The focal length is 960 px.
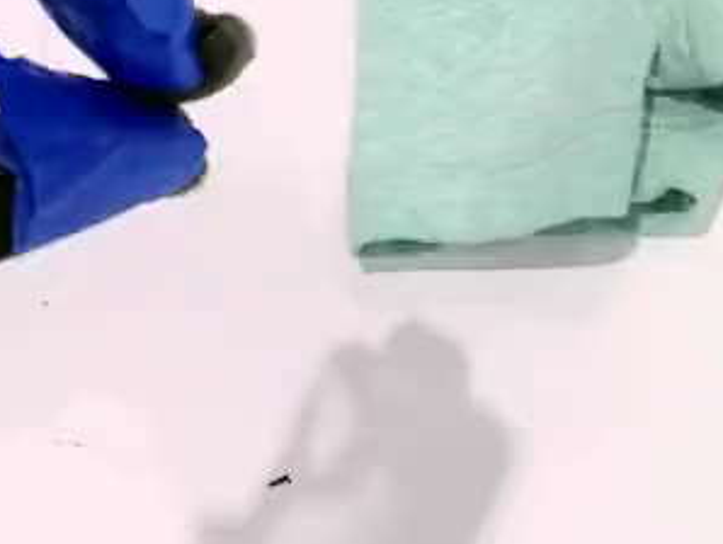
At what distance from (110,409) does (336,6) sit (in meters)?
0.098

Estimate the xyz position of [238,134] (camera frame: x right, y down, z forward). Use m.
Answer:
(-0.026, -0.029, 0.199)

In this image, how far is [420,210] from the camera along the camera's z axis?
0.168 meters

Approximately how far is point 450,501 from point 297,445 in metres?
0.031

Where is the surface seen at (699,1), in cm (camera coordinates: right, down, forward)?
(5.1, -4.1, 15.0)

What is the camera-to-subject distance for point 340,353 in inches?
7.07

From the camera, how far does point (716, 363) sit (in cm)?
14.9

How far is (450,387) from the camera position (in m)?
0.169

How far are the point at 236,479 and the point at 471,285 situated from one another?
0.196 feet

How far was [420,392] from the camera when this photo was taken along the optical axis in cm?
17.1

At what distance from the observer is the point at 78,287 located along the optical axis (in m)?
0.214

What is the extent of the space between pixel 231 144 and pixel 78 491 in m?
0.083

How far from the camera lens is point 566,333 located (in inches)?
6.31

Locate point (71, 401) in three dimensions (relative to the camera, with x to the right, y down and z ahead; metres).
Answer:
(-0.065, 0.029, 0.210)

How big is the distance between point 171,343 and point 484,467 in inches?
2.80

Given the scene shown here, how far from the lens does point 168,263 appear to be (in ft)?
0.663

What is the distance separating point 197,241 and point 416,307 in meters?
0.052

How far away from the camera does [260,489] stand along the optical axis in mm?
184
